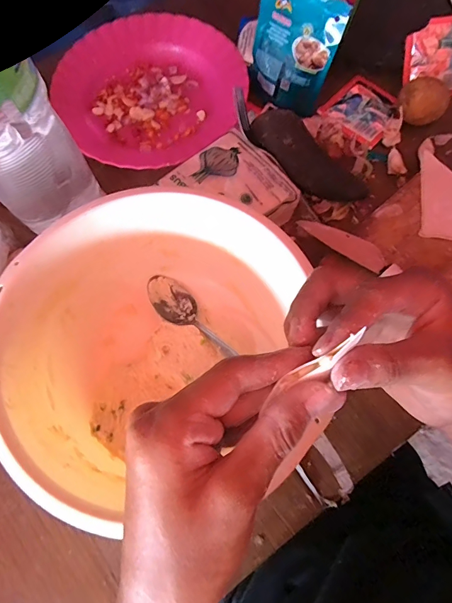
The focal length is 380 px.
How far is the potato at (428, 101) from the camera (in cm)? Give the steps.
Opposite edges: (399, 95), (451, 95)
Actual span ≈ 5.9 cm
Span in pixels = 451 - 399 = 52 px
Distance = focal length × actual span / span in pixels = 380 × 5.9 / 52 = 43.1 cm
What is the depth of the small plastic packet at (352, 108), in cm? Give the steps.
Opposite edges: (325, 102), (381, 139)
Actual span ≈ 7.9 cm
Span in pixels = √((381 - 325)² + (139 - 102)²) = 67 px
Distance = focal length × actual span / span in pixels = 380 × 7.9 / 67 = 44.8 cm
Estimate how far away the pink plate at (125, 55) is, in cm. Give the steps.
Opposite edges: (49, 90), (248, 90)
Actual span ≈ 23.1 cm
Span in pixels = 248 - 49 = 199 px
Distance = focal length × actual span / span in pixels = 380 × 23.1 / 199 = 44.1 cm
